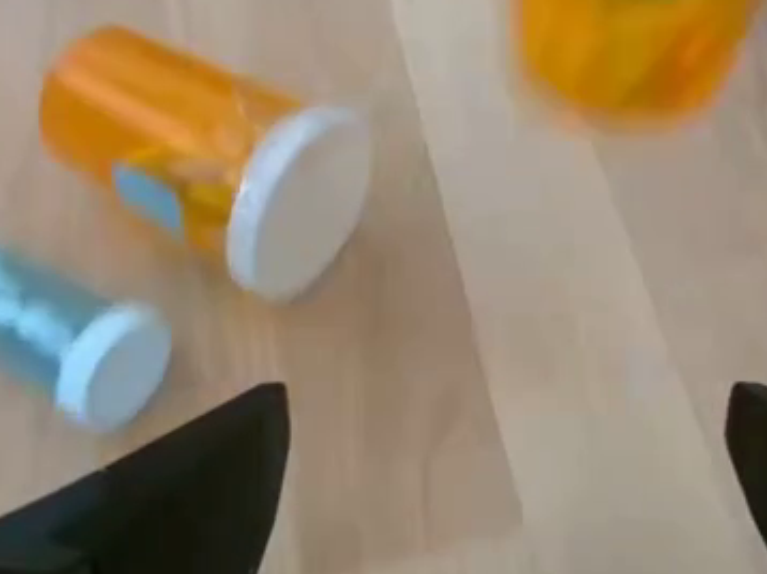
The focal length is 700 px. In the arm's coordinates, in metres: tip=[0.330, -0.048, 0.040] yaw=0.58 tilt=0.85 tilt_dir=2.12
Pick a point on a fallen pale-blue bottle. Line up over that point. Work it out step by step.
Fallen pale-blue bottle: at (22, 320)
Going straight down, the gripper lands at: (481, 482)
Gap right in the image ≈ -0.098 m
Gap up in the image ≈ 0.029 m
Image right, in the arm's axes = (cos(yaw), sin(yaw)) = (cos(0.58), sin(0.58)) = (0.836, 0.548)
Image up, in the arm's axes = (-sin(yaw), cos(yaw)) = (-0.548, 0.836)
Move = gap right * image right + gap up * image up = -0.098 * (0.836, 0.548) + 0.029 * (-0.548, 0.836) = (-0.098, -0.029) m
Goal = tip + move = (0.330, -0.048) + (-0.098, -0.029) = (0.232, -0.077) m
Length of the move = sqrt((-0.098)^2 + (-0.029)^2) = 0.102 m
Lined up before the move (within 0.02 m)? 0.102 >= 0.02, so no
